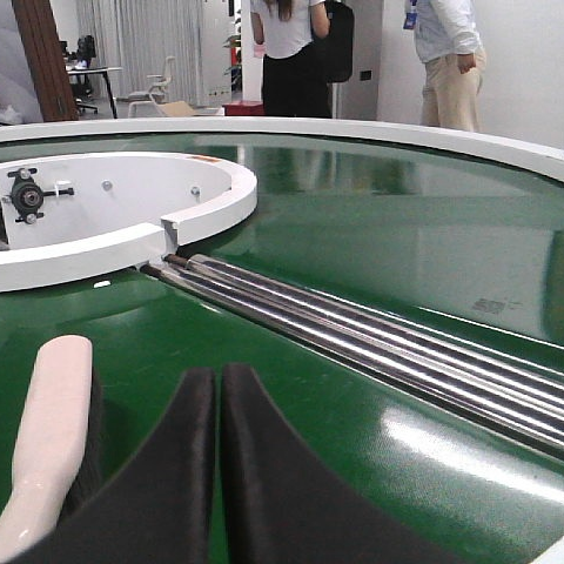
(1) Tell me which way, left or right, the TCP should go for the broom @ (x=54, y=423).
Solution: left
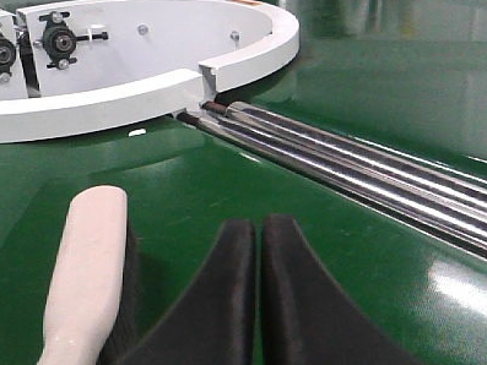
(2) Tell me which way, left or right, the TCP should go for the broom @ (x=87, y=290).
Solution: left
